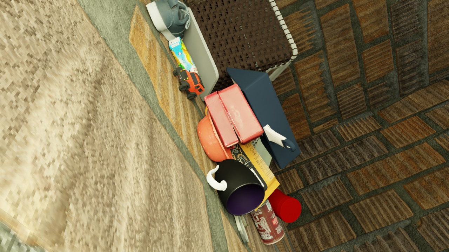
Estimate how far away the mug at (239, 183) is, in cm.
63.9
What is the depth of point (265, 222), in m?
0.926
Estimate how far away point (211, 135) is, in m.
0.704
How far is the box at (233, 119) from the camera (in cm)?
73.3
